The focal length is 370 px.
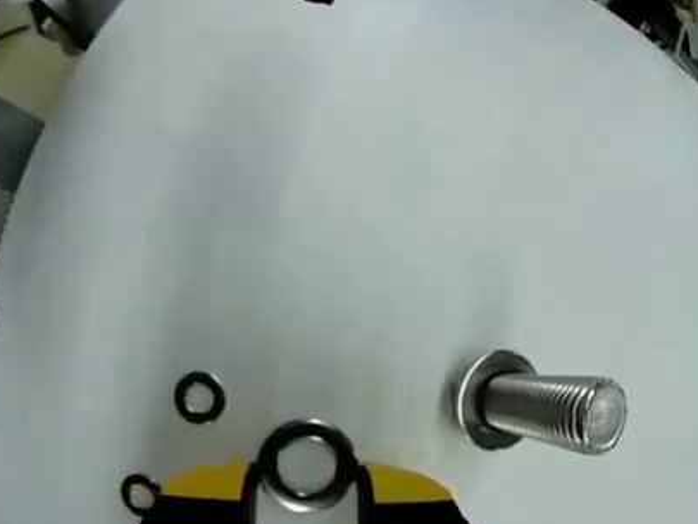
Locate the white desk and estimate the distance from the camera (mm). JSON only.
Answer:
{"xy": [383, 147], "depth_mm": 150}

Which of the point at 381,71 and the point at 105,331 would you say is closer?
the point at 105,331

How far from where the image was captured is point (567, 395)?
0.07 metres

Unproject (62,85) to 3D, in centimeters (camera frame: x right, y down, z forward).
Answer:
(-15.8, -11.2, 14.7)

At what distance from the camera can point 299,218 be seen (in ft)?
0.45

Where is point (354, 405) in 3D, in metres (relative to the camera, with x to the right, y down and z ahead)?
(0.003, 0.050, 0.121)

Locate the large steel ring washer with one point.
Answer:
(269, 467)

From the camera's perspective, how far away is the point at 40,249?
12.1cm

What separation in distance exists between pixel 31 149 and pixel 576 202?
0.28m

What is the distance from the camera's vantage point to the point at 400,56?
0.17m

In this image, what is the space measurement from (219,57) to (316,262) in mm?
118

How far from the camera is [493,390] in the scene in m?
0.11

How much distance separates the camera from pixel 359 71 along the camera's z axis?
161 mm

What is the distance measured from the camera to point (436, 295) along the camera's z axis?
0.445ft

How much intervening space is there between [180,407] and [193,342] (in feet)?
0.08

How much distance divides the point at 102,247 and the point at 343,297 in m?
0.10

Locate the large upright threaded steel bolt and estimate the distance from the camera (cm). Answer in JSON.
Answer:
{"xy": [540, 409], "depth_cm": 8.1}

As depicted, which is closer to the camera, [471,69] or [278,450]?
[278,450]

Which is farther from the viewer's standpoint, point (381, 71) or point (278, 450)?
point (381, 71)

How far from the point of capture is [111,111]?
0.14 meters
